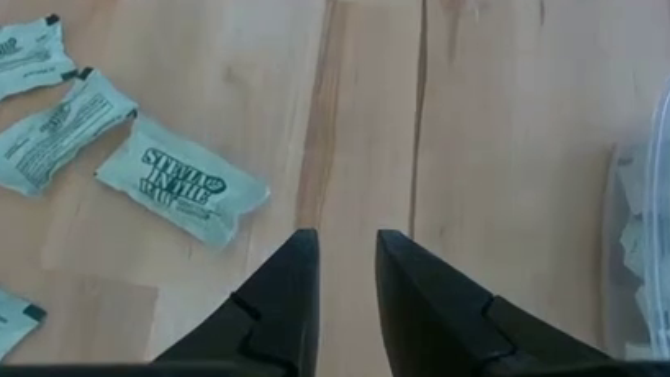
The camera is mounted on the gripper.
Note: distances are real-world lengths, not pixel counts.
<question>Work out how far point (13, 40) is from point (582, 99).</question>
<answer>238 mm.</answer>
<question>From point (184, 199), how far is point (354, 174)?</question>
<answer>65 mm.</answer>
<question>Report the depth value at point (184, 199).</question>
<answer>191 mm.</answer>
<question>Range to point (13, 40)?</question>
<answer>204 mm.</answer>
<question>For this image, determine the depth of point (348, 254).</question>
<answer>199 mm.</answer>
